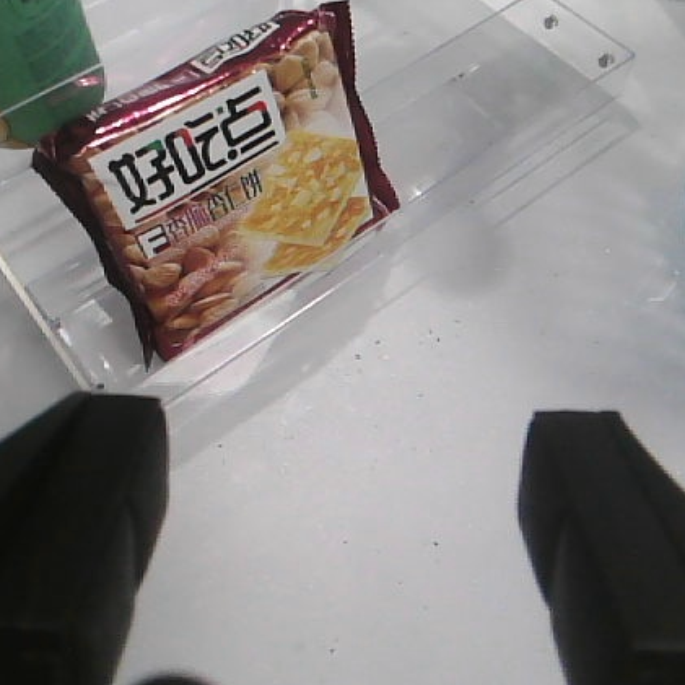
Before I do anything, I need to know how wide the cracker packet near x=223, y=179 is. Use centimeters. about 13.3 centimeters
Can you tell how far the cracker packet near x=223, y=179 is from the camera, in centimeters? about 33.3 centimeters
